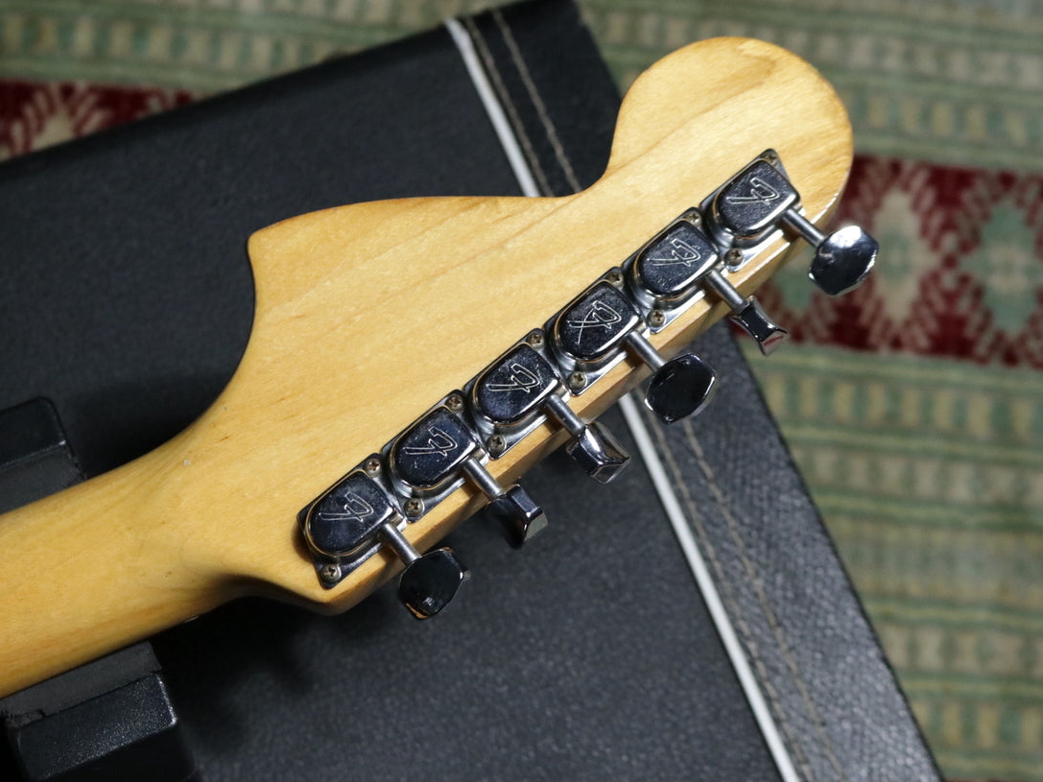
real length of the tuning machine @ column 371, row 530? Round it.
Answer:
4 centimetres
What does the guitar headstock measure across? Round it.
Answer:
8 centimetres
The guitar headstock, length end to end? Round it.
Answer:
20 centimetres
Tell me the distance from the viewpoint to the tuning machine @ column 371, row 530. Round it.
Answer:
47 centimetres
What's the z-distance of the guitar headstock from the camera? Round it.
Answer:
48 centimetres
